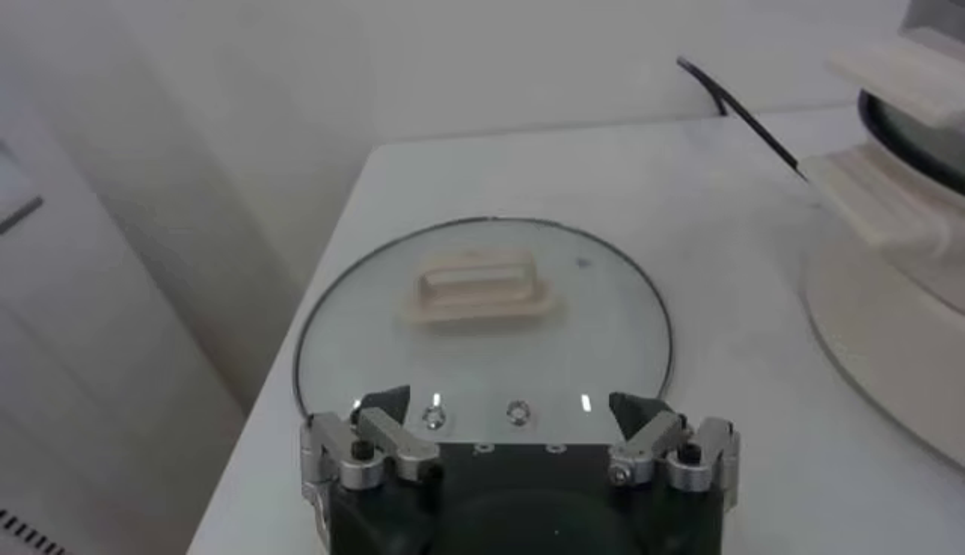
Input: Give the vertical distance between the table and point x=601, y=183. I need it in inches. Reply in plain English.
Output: Measured up from the table, point x=601, y=183 is at 0.0 inches.
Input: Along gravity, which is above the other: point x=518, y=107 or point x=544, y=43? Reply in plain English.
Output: The one that's higher is point x=544, y=43.
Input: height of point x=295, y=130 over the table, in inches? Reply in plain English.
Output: Relative to the table, the height of point x=295, y=130 is 1.2 inches.
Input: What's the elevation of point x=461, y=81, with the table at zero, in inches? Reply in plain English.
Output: Point x=461, y=81 is 2.7 inches above the table.
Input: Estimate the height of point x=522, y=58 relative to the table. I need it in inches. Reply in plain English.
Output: Point x=522, y=58 is 3.4 inches above the table.
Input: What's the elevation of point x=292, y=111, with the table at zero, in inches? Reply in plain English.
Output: Relative to the table, the height of point x=292, y=111 is 2.1 inches.
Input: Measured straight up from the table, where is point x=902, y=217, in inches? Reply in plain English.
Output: Relative to the table, the height of point x=902, y=217 is 5.1 inches.
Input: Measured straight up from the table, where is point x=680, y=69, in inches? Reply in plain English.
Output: Relative to the table, the height of point x=680, y=69 is 2.1 inches.
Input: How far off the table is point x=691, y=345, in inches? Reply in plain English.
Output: Point x=691, y=345 is 0.0 inches above the table.
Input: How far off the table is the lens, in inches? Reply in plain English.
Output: The camera is 10.7 inches above the table.
